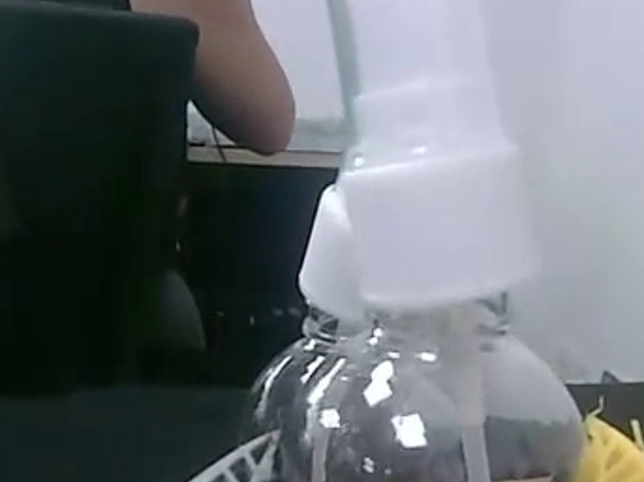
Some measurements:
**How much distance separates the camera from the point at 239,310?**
Roughly 1362 millimeters from the viewpoint.

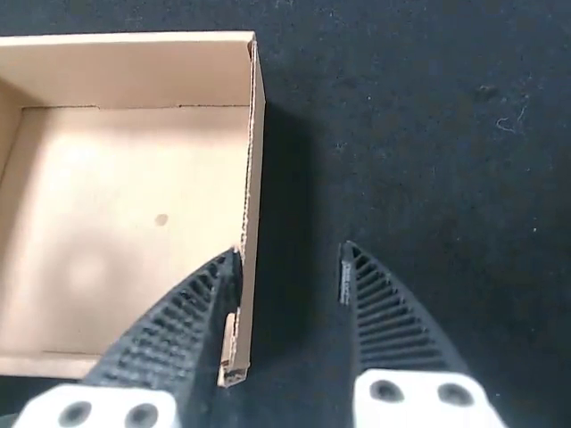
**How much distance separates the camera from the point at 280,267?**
Roughly 198 millimeters from the viewpoint.

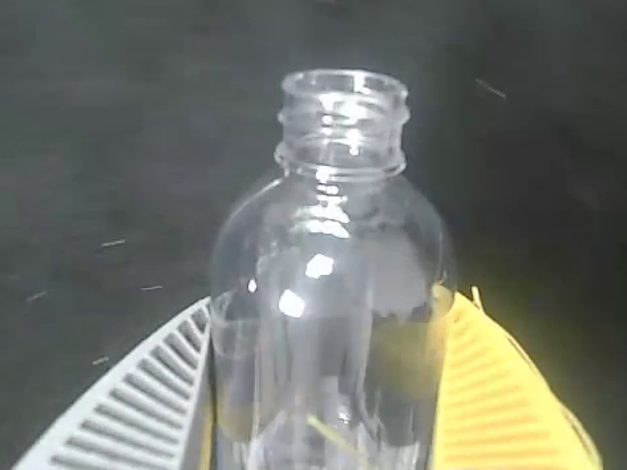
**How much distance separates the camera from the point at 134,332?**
Roughly 176 millimeters from the viewpoint.

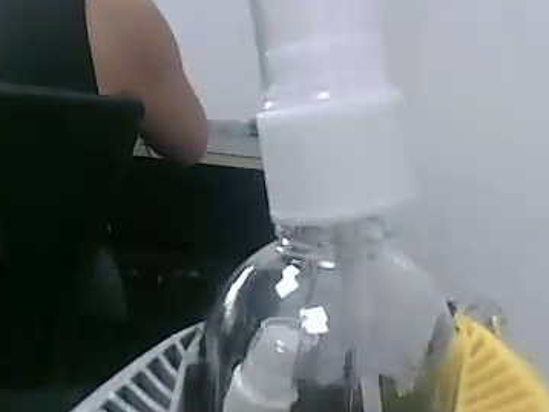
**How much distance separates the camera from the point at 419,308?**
Roughly 108 millimeters from the viewpoint.

